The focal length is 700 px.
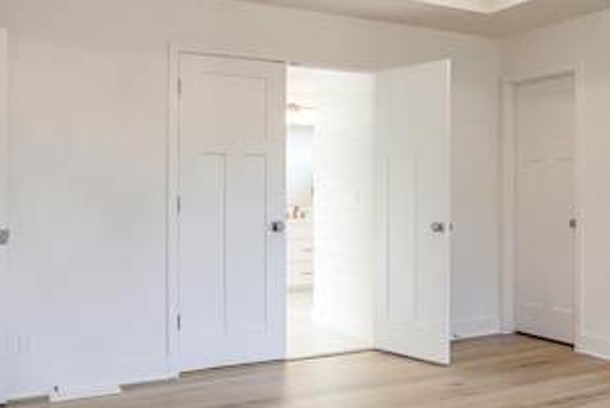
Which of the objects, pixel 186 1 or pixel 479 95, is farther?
pixel 479 95

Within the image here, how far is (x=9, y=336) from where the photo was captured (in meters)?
4.36

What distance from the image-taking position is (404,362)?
4.88 meters

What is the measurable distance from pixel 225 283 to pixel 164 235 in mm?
528

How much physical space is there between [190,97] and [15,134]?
3.47 feet

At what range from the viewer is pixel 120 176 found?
4.62 metres

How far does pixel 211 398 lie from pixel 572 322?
282 centimetres

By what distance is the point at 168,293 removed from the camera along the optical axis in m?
4.73

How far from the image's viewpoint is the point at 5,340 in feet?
13.7

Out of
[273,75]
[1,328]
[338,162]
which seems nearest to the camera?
[1,328]

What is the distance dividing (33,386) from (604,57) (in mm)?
4311

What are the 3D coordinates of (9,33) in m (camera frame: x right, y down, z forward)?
(-1.69, -0.99, 4.36)

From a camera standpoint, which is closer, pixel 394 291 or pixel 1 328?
pixel 1 328

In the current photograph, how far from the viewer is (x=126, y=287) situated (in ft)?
15.2

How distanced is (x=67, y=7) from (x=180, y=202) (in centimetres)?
137

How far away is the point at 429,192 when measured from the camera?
4.95 meters

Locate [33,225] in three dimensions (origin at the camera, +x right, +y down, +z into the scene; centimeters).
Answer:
(-158, 13, 443)

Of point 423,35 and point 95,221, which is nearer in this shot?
point 95,221

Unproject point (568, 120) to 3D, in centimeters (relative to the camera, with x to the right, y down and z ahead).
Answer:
(209, -67, 530)

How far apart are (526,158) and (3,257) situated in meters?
3.89

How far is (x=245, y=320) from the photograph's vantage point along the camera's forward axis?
4952 millimetres

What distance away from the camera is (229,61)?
16.1ft

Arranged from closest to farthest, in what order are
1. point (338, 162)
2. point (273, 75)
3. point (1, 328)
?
point (1, 328) → point (273, 75) → point (338, 162)
